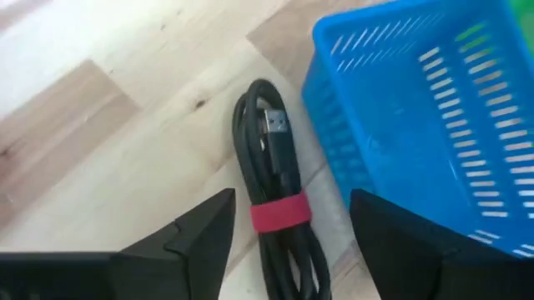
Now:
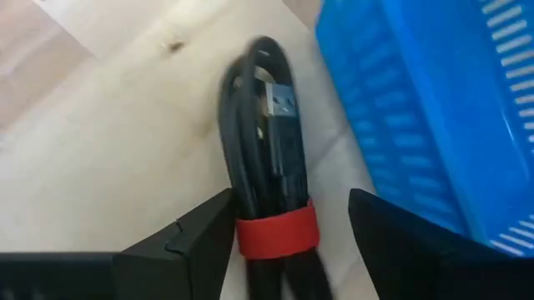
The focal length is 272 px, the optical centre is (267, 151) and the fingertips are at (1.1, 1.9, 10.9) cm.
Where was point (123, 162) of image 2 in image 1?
[158, 187]
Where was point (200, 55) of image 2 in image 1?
[218, 109]
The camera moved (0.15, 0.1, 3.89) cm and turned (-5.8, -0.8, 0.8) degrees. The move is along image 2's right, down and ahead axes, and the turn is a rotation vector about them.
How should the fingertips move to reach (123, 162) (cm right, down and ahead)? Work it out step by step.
Same point in image 1: (158, 187)
Lens distortion: small
Corrected for the turn = (158, 187) rotated by (5.8, 0.8, -0.8) degrees = (164, 161)
Disparity in x = 164 - 123 = 41 px
Pixels from centre = 164 - 267 = -103 px
Depth = (focal length * move right - pixels from centre * move ahead) / disparity = (272 * 0.15 - (-103) * 3.89) / 41 = (40.8 - (-400.67)) / 41 = 441.47 / 41 = 10.8 cm
Right of the camera = (x - centre x) * depth / focal length = (123 - 267) * 10.8 / 272 = -5.7 cm
Down from the camera = (y - centre y) * depth / focal length = (162 - 151) * 10.8 / 272 = 0.4 cm
From the fingertips = (right, down, depth) - fingertips = (-5.7, 0.4, 10.8) - (1.1, 1.9, 10.9) = (-6.8, -1.5, -0.1) cm
Would closing now pinch that exact spot? no
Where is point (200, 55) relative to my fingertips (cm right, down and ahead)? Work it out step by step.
Same point in image 1: (218, 109)
Lens distortion: small
Corrected for the turn = (218, 109) rotated by (5.8, 0.8, -0.8) degrees = (220, 81)
Disparity in y = 81 - 55 = 26 px
Pixels from centre = 81 - 151 = -70 px
Depth = (focal length * move down - pixels from centre * move ahead) / disparity = (272 * 0.1 - (-70) * 3.89) / 26 = (27.2 - (-272.3)) / 26 = 299.5 / 26 = 11.5 cm
Right of the camera = (x - centre x) * depth / focal length = (200 - 267) * 11.5 / 272 = -2.8 cm
Down from the camera = (y - centre y) * depth / focal length = (55 - 151) * 11.5 / 272 = -4.1 cm
From the fingertips = (right, down, depth) - fingertips = (-2.8, -4.1, 11.5) - (1.1, 1.9, 10.9) = (-3.9, -6.0, 0.6) cm
Would closing now pinch that exact spot? no
